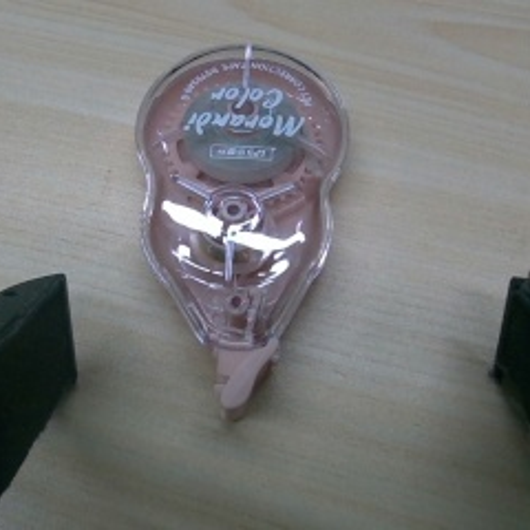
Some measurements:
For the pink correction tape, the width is 0.04m.
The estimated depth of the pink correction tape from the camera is 0.11m.
